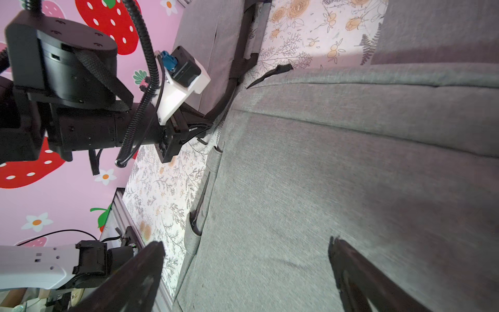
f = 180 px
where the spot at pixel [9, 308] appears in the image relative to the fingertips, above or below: below
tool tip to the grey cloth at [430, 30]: 24.7 centimetres
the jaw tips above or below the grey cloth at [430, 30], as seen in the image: below
